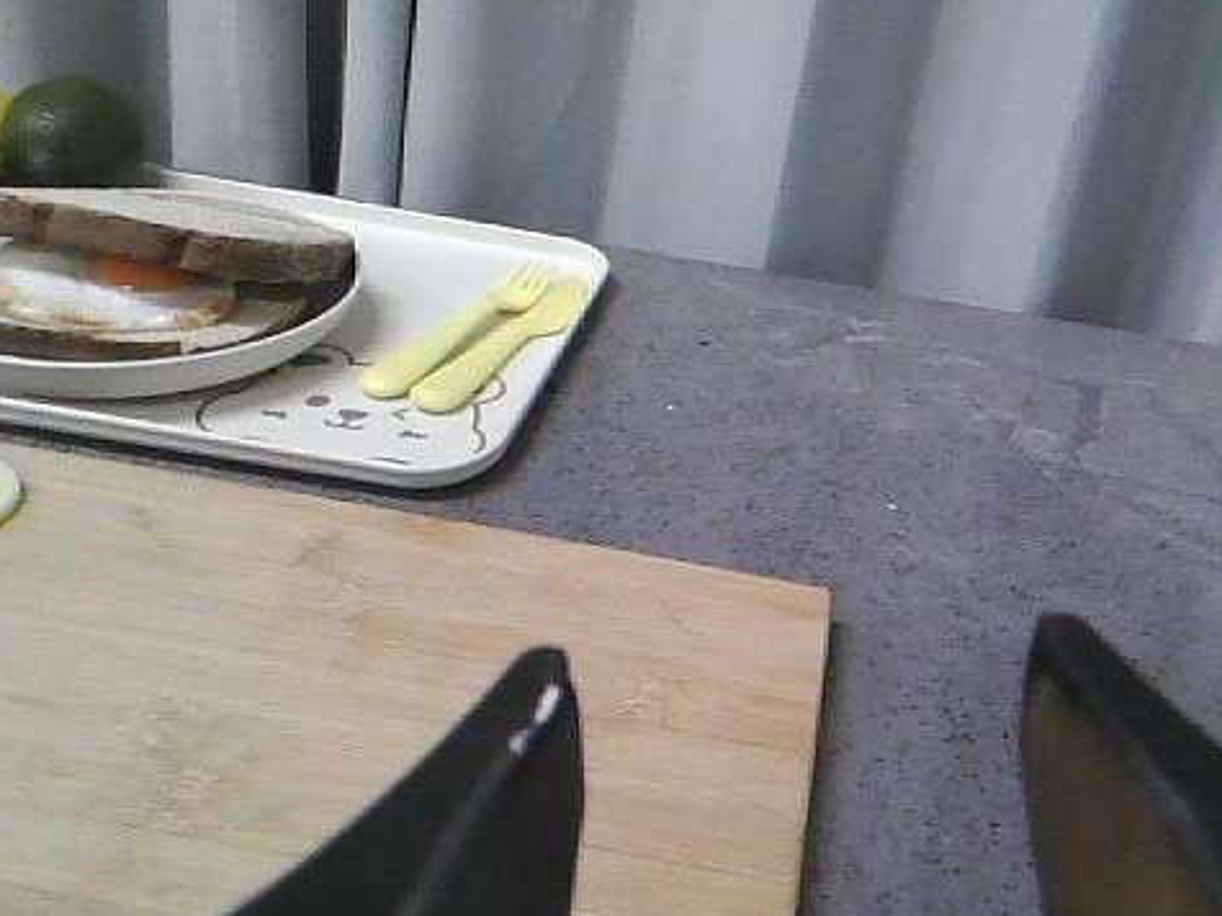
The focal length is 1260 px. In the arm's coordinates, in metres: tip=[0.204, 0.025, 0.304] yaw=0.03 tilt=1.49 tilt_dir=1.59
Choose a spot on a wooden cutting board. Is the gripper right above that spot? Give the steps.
Wooden cutting board: at (361, 693)
Spot straight below the gripper: below the image
Offset right in the image: about -0.110 m
Offset up in the image: about 0.204 m
Image right, in the arm's axes = (cos(yaw), sin(yaw)) = (cos(0.03), sin(0.03)) = (1.000, 0.030)
Image up, in the arm's axes = (-sin(yaw), cos(yaw)) = (-0.030, 1.000)
Move = offset right * image right + offset up * image up = -0.110 * (1.000, 0.030) + 0.204 * (-0.030, 1.000) = (-0.116, 0.201) m
New position = tip + move = (0.204, 0.025) + (-0.116, 0.201) = (0.088, 0.226) m
Length of the move = sqrt((-0.116)^2 + 0.201^2) = 0.232 m
Lined up (within 0.02 m)? 0.232 >= 0.02, so no
